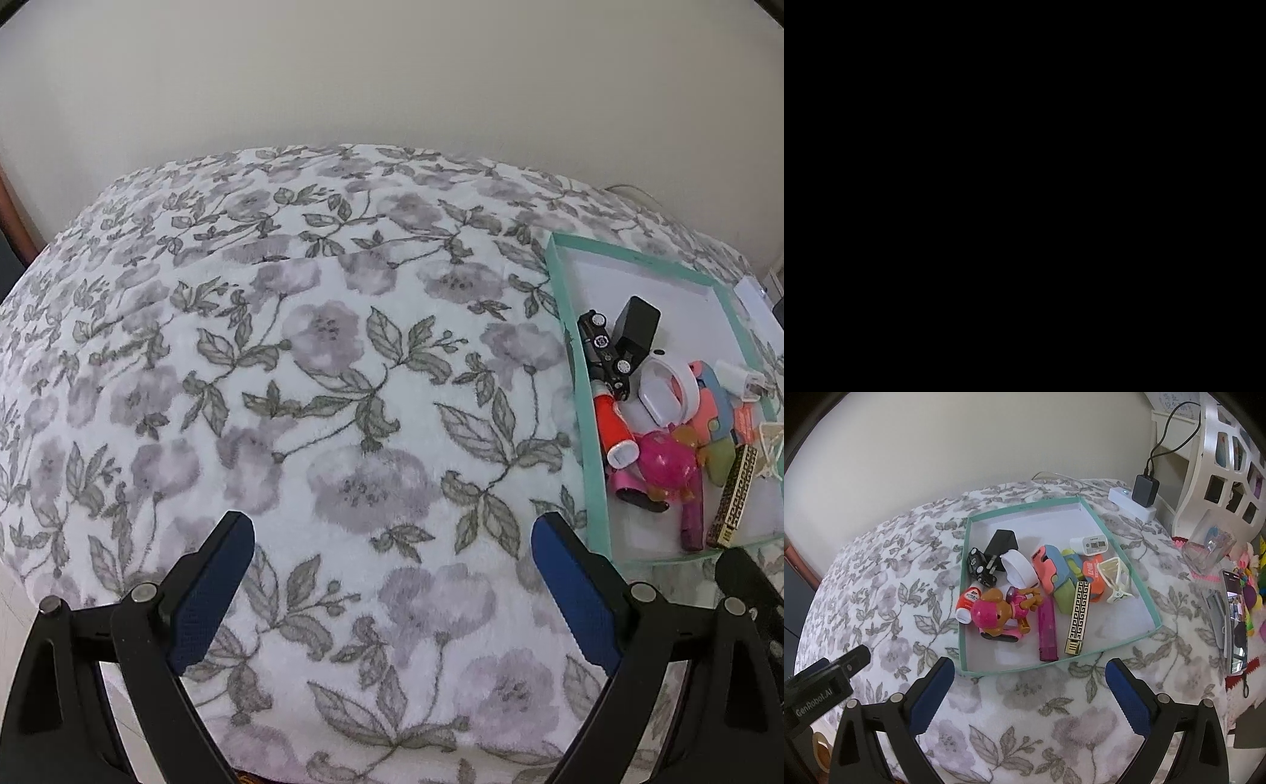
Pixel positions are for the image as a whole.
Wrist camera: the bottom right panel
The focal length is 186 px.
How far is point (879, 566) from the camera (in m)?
0.347
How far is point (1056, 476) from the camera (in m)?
0.456
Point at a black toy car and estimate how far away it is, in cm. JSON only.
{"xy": [980, 566], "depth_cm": 23.9}
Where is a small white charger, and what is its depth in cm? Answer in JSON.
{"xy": [1089, 544], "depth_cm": 23.0}
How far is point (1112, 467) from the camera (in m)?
0.412
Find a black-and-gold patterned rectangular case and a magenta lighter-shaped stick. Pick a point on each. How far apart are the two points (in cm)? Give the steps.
Black-and-gold patterned rectangular case: at (1078, 615), depth ≈ 19.0 cm
Magenta lighter-shaped stick: at (1047, 633), depth ≈ 20.7 cm
Gap in the image plane ≈ 3.6 cm
Depth gap = 20.7 - 19.0 = 1.7 cm
Straight-line distance = √(gap in the image plane² + depth gap²) = √(3.6² + 1.7²) = 4.0 cm
